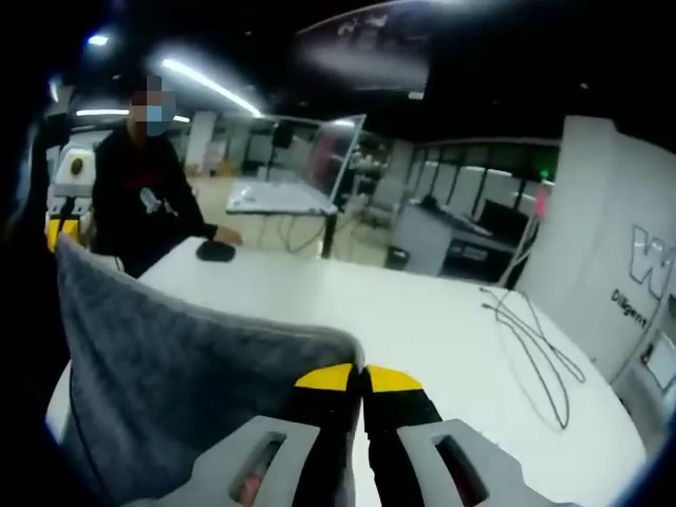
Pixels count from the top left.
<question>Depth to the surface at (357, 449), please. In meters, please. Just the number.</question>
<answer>0.18</answer>
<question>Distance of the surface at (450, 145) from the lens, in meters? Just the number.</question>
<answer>4.28</answer>
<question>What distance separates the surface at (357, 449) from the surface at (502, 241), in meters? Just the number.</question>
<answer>2.52</answer>
